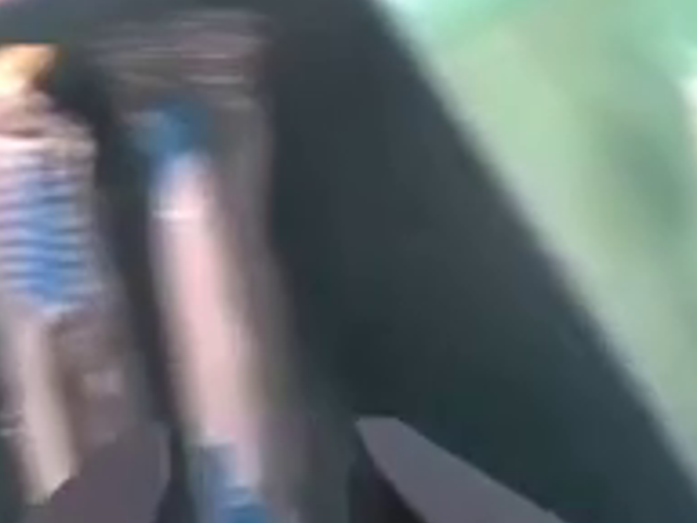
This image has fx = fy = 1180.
Query: Would you say the blue-handled toothbrush at (234, 521) sits under 29 cm away from the camera? Yes or no?
Result: Yes
Query: Is the camera more than 40 cm away from pixel (194, 179)? Yes or no?
Result: No
Query: If you measured straight from the blue-handled toothbrush at (234, 521) to pixel (223, 1) with a ruler, what would you get in centimeters? Just the number.
Result: 8.5
Query: Work out how far pixel (12, 296) is from pixel (499, 379). Report lengths in centimeters. Just the number.
Result: 8.4
